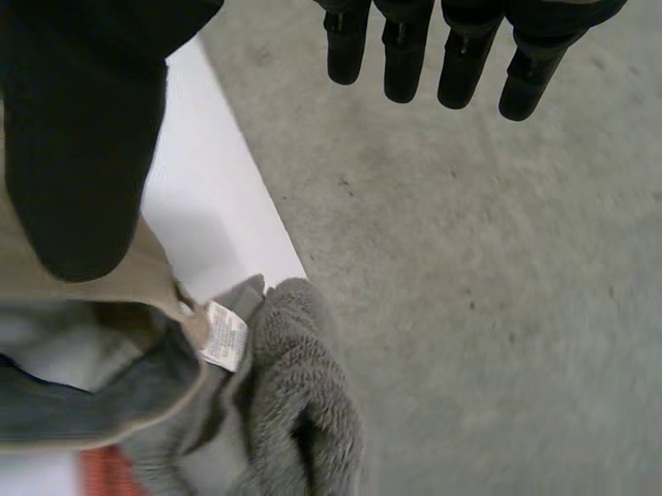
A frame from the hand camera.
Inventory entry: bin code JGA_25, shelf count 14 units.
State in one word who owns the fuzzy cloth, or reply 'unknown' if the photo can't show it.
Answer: Unknown
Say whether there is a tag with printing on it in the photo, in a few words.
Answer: Yes, there is.
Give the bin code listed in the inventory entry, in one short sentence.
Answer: The bin code is JGA_25.
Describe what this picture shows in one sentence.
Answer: Black robotic fingers hang over a speckled gray floor, beside a white surface holding a fuzzy gray cloth with a white tag and a tan-edged fabric item.
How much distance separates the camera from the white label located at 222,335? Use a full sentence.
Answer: Along the camera's viewing axis, the white label located at 222,335 is 24.0 cm out.
